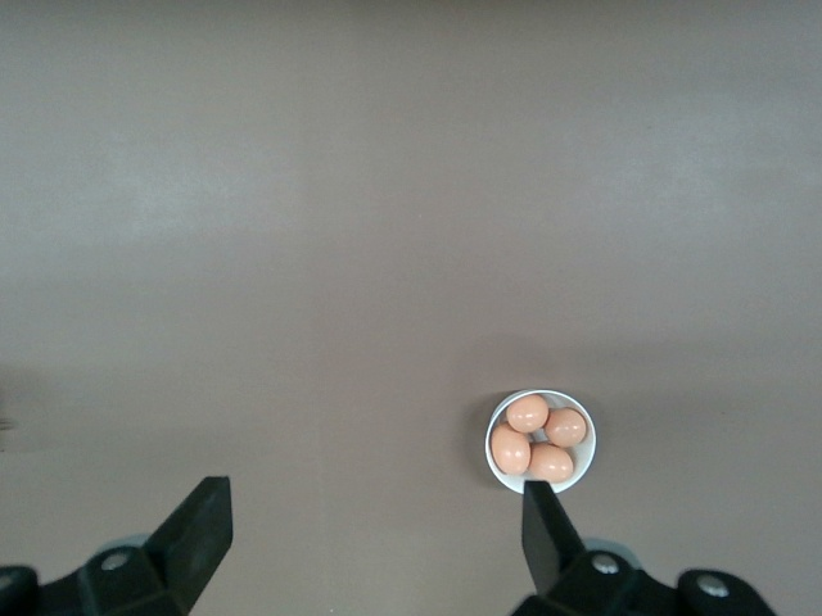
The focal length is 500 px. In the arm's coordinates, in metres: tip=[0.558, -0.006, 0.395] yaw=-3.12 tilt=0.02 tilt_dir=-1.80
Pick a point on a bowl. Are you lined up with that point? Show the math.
Bowl: at (511, 483)
Where the gripper would land: (399, 330)
Error right in the picture: about 0.120 m
Error up in the picture: about -0.164 m
Picture right, in the arm's axes = (cos(yaw), sin(yaw)) = (cos(-3.12), sin(-3.12)) = (-1.000, -0.022)
Picture up, in the arm's axes = (-sin(yaw), cos(yaw)) = (0.022, -1.000)
Move = error right * picture right + error up * picture up = 0.120 * (-1.000, -0.022) + (-0.164) * (0.022, -1.000) = (-0.124, 0.161) m
New position = tip + move = (0.558, -0.006) + (-0.124, 0.161) = (0.434, 0.155) m
Length of the move = sqrt((-0.124)^2 + 0.161^2) = 0.203 m
Lined up (within 0.02 m)? 0.203 >= 0.02, so no
